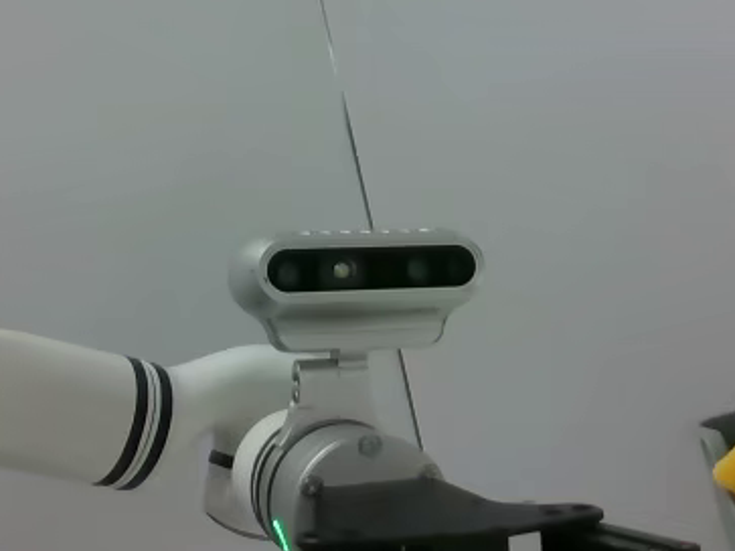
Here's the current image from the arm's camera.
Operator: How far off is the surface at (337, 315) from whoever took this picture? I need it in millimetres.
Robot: 468 millimetres.
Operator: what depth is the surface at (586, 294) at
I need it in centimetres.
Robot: 74.4 centimetres.
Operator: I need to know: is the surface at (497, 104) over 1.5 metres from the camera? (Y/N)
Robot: N.
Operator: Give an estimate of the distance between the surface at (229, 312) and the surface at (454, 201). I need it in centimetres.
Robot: 15.1 centimetres.
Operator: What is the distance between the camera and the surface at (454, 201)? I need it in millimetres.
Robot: 740 millimetres.
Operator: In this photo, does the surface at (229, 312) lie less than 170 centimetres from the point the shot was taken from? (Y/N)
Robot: Y.
